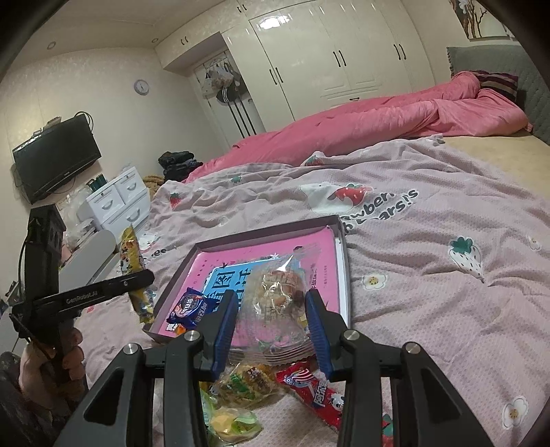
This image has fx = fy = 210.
(1) Is the spot at (266, 77) in front of the spot at (372, 237), as seen from the camera?
1. No
2. Yes
Solution: 1
(2) Which of these two is further from the camera: the spot at (185, 214), the spot at (268, 418)?
1. the spot at (268, 418)
2. the spot at (185, 214)
Solution: 2
(3) How long would a straight line from the spot at (266, 77) to the spot at (147, 91) be?
1. 1505 millimetres
2. 722 millimetres
Solution: 1
(4) Estimate depth: the spot at (124, 314).
1. 367 millimetres
2. 95 millimetres
3. 187 millimetres
4. 720 millimetres
Solution: 1
(5) Find the depth of the spot at (338, 251).
1. 559 millimetres
2. 166 millimetres
3. 90 millimetres
4. 304 millimetres
Solution: 4
(6) Tell me the distance between the camera and the spot at (147, 91).
1. 2796 millimetres
2. 1799 millimetres
Solution: 2
